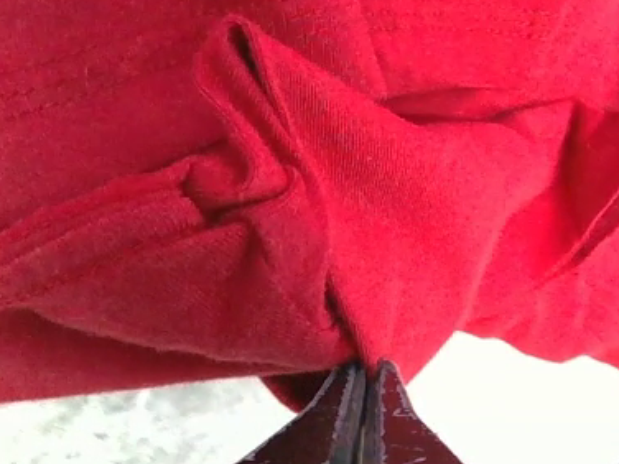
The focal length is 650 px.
Do we move right or left to line up with the red cloth at (277, 139)?
a. left
b. right
a
Given the gripper's current pointing direction, how far ahead of the fingertips is the red cloth at (277, 139)?
a. 2.1 cm
b. 6.3 cm
c. 3.6 cm
c
